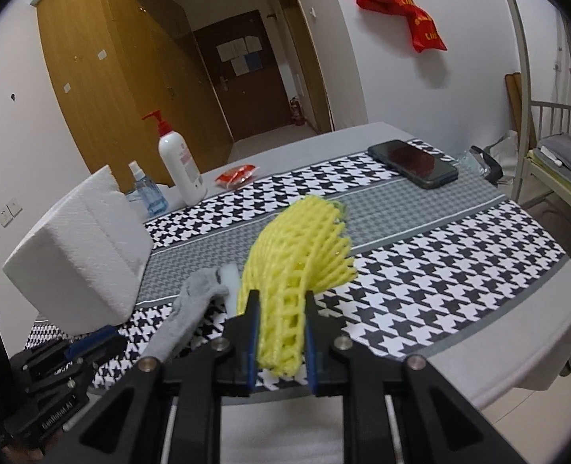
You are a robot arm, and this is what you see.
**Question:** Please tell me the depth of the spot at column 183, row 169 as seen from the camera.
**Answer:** The camera is 405 millimetres from the spot at column 183, row 169.

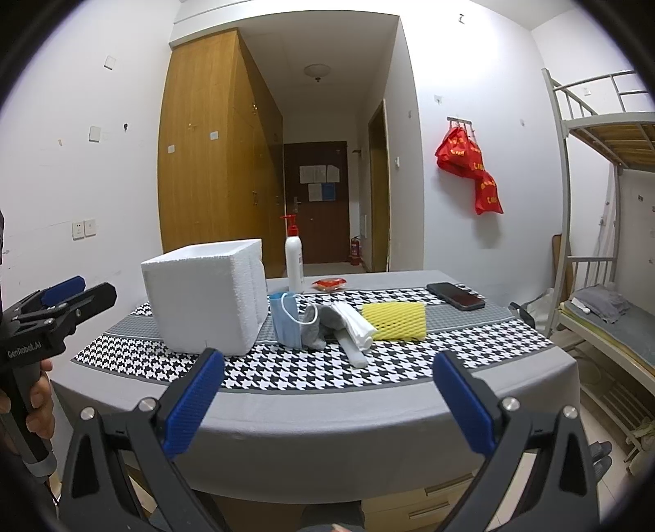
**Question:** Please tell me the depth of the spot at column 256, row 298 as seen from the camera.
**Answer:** The camera is 444 millimetres from the spot at column 256, row 298.

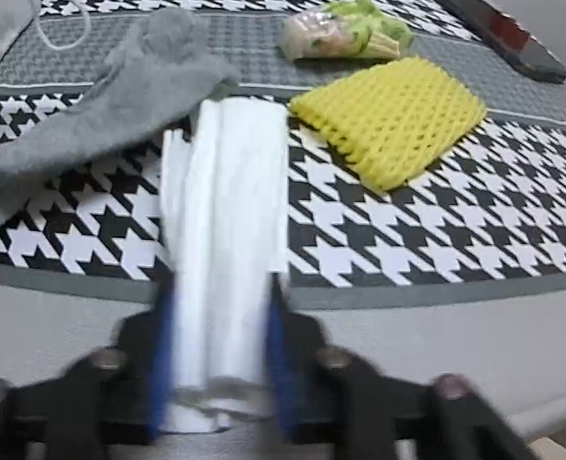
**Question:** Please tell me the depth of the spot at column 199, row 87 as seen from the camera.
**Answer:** The camera is 169 millimetres from the spot at column 199, row 87.

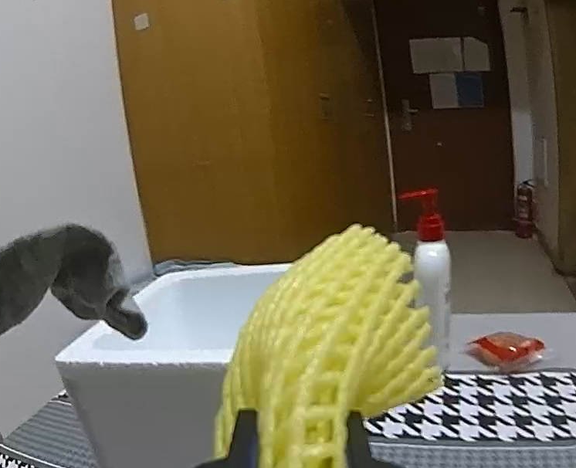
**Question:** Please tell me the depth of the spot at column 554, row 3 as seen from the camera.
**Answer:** The camera is 2237 millimetres from the spot at column 554, row 3.

